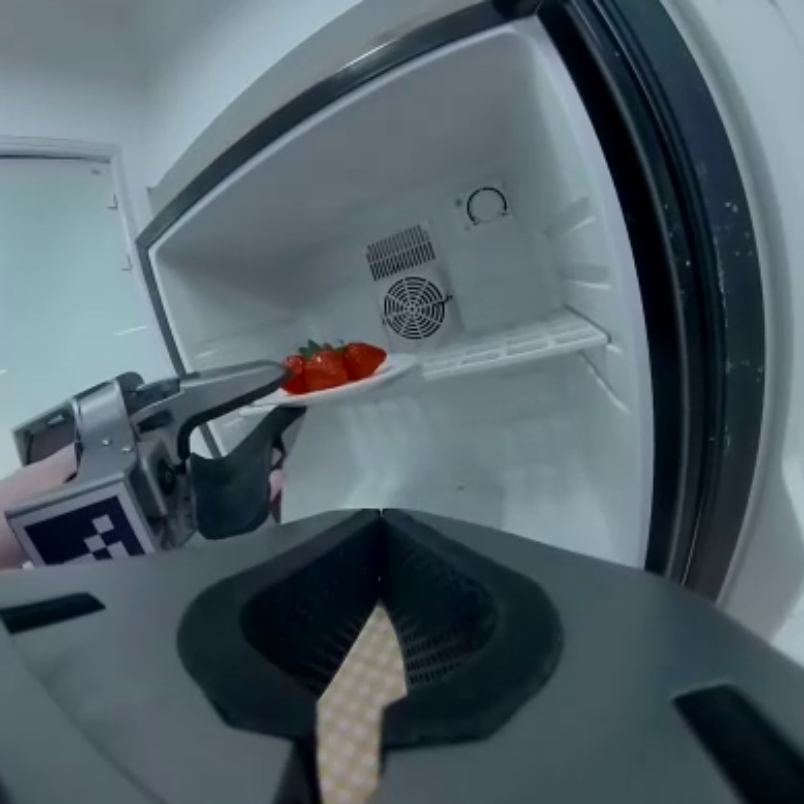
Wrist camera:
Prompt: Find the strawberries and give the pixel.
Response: column 335, row 364

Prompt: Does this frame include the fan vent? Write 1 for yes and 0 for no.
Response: 1

